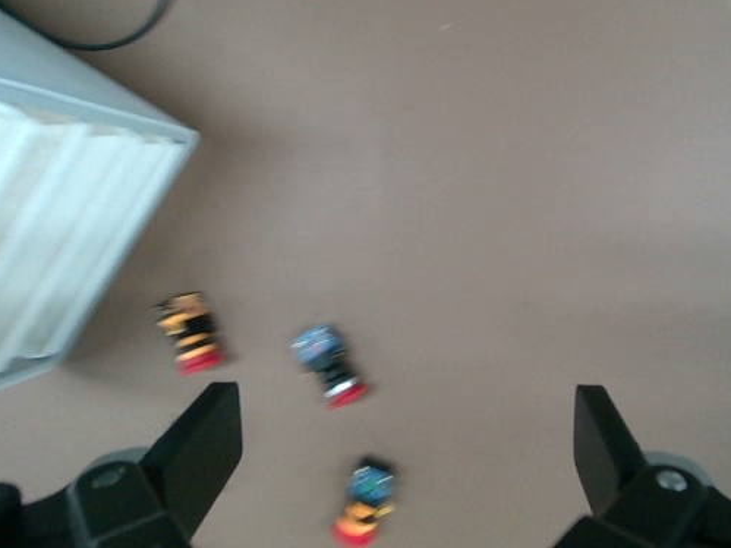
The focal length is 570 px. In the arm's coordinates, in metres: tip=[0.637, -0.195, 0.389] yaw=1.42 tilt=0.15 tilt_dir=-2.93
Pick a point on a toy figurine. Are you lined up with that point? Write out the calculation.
Toy figurine: pixel (324, 361)
Where the gripper would land: (455, 285)
Error right in the image ≈ -0.126 m
Error up in the image ≈ -0.069 m
Image right, in the arm's axes = (cos(yaw), sin(yaw)) = (cos(1.42), sin(1.42)) = (0.150, 0.989)
Image up, in the arm's axes = (-sin(yaw), cos(yaw)) = (-0.989, 0.150)
Move = error right · image right + error up · image up = -0.126 · (0.150, 0.989) + (-0.069) · (-0.989, 0.150) = (0.049, -0.135) m
New position = tip + move = (0.637, -0.195) + (0.049, -0.135) = (0.686, -0.330) m
Distance to move = √(0.049² + (-0.135)²) = 0.144 m
Lined up (within 0.02 m)? 0.144 ≥ 0.02, so no
